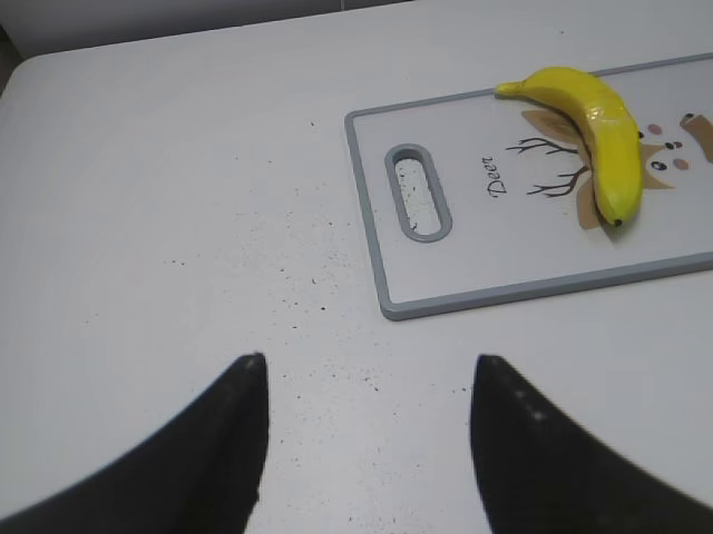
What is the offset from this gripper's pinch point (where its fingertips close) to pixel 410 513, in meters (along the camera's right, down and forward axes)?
(0.025, 0.110, 0.178)

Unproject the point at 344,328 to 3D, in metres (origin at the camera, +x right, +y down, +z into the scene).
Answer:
(-0.010, 0.053, 0.371)

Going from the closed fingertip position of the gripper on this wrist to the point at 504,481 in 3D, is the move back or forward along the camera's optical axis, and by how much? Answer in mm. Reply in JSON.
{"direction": "back", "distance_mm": 22}

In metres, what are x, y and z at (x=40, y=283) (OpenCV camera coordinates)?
(-0.242, 0.024, 0.418)

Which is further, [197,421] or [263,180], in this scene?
[263,180]

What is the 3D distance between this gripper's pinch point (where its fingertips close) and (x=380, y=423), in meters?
0.221

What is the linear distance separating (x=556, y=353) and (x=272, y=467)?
0.615ft

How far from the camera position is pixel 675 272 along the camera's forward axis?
372 mm

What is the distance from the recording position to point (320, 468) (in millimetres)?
316

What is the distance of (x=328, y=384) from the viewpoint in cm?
34.8

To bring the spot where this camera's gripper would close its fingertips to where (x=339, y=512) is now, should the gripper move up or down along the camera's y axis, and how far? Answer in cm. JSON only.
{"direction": "down", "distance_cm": 11.1}

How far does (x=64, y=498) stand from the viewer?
66 millimetres

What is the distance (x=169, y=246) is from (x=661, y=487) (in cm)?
40.5

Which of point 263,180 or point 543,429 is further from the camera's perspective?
point 263,180

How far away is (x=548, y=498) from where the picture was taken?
78mm

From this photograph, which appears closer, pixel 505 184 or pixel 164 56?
pixel 505 184

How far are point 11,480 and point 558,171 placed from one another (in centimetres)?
42.7

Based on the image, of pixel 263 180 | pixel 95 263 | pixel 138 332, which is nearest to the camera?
pixel 138 332

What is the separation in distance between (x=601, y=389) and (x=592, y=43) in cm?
36.3

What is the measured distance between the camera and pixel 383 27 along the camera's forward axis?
593 mm

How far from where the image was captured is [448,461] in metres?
0.313

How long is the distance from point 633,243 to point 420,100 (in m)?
0.223

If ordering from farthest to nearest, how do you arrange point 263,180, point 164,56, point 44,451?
point 164,56
point 263,180
point 44,451

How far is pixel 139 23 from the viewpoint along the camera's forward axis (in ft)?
2.115

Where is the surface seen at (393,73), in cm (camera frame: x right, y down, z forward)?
(3.3, -17.5, 54.1)

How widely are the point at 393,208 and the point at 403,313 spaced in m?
0.094

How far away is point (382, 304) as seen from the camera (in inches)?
14.74
